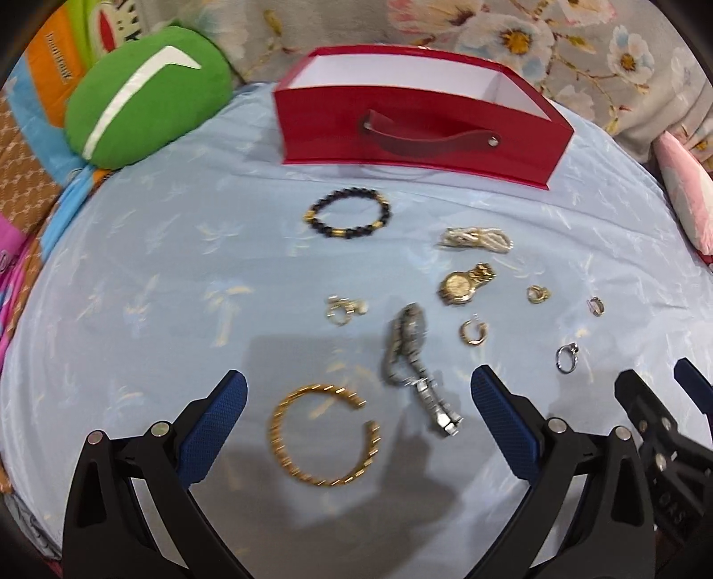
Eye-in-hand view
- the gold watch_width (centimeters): 2.0
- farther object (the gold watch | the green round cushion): green round cushion
